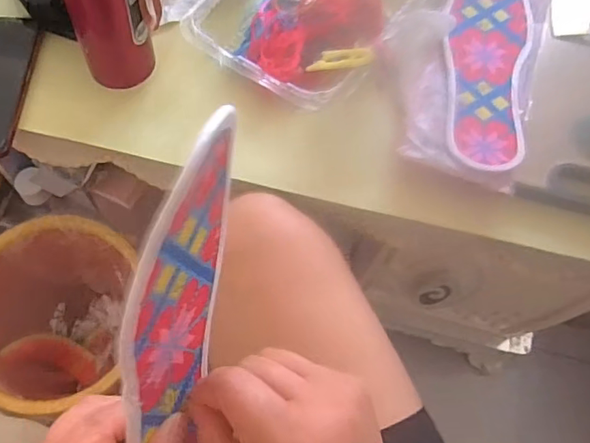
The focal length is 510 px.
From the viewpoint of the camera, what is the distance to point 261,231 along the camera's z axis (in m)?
0.44

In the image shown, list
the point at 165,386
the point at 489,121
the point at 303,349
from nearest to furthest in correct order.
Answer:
the point at 165,386
the point at 303,349
the point at 489,121

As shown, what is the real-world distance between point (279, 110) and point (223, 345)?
0.762 feet

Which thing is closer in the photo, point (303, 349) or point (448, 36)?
point (303, 349)

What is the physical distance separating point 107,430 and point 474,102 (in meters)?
0.42

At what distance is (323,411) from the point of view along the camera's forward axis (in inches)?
9.22

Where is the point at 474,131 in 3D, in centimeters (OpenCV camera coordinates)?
(15.3, -7.9, 48.1)

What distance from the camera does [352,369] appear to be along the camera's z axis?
42.8 centimetres

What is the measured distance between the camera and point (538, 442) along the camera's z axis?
1.11 m

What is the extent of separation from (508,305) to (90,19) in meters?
0.58

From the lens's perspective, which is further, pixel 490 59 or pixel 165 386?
pixel 490 59

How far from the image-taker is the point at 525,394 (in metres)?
1.14

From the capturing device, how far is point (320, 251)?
1.469ft

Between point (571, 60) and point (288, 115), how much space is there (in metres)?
0.28

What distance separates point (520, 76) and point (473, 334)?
446 millimetres

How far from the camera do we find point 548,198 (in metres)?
0.47

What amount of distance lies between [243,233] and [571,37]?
0.39m

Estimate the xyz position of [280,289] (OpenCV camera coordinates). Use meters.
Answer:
(-0.014, 0.058, 0.437)

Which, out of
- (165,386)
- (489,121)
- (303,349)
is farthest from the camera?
(489,121)

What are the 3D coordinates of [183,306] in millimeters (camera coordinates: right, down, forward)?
(-53, 41, 238)

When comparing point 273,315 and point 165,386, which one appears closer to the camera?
point 165,386

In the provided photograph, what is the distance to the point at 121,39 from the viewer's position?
45.6cm

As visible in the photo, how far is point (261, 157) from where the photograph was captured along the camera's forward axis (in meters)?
0.50
